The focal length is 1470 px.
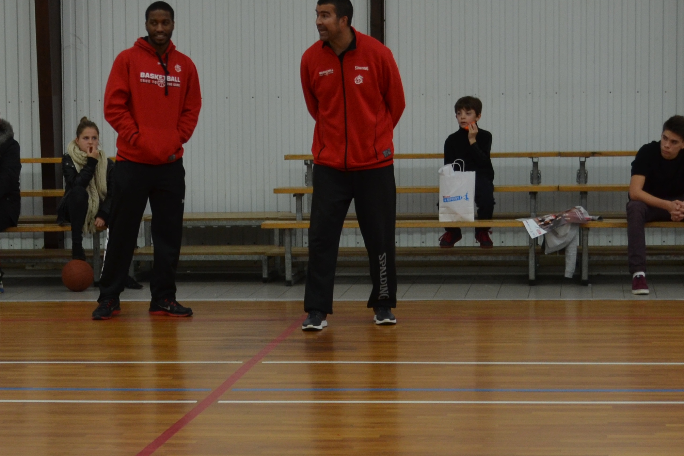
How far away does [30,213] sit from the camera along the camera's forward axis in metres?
12.4

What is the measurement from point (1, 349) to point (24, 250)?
4.31 meters

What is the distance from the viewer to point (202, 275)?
1211 cm

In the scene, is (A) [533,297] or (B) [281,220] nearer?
(A) [533,297]

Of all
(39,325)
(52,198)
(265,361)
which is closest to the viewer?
(265,361)

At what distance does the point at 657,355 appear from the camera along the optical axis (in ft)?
23.7

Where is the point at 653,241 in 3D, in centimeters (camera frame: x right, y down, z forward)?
(246, 12, 1193)

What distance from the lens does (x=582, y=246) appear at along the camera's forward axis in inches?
426

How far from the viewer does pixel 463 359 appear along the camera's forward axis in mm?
7125

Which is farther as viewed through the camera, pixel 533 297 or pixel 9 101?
pixel 9 101

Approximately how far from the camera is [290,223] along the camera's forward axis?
10.9m

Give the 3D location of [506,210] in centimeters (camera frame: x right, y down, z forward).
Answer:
(134, -14, 1228)

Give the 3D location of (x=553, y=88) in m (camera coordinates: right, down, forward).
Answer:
(1.71, -1.12, 12.26)

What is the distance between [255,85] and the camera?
40.6 feet

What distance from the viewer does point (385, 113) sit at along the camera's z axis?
8054mm

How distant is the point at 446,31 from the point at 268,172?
1.86m

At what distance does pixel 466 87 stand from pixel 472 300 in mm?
2910

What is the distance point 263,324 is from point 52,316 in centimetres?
143

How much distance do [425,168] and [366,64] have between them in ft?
14.6

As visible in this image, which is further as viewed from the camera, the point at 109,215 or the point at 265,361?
the point at 109,215

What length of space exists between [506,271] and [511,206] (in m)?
0.67

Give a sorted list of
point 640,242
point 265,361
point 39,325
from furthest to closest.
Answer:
point 640,242
point 39,325
point 265,361

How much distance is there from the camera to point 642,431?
17.4ft
